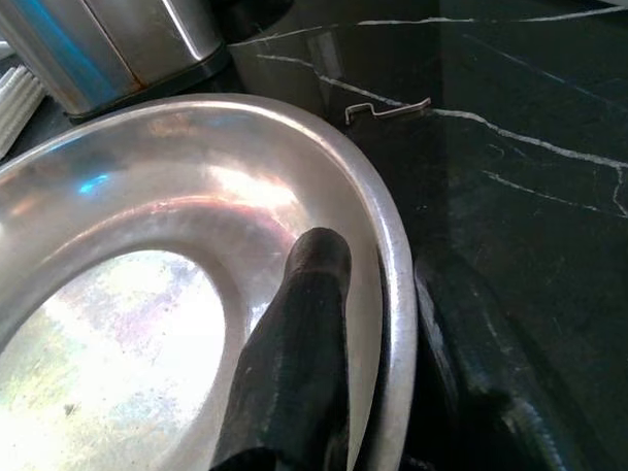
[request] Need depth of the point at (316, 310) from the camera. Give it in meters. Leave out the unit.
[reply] 0.069
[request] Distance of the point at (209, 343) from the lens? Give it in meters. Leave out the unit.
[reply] 0.128
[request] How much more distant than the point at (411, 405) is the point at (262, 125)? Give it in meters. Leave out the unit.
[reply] 0.073
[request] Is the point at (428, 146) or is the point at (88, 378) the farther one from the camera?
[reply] point at (428, 146)
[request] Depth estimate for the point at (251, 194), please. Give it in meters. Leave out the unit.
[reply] 0.159
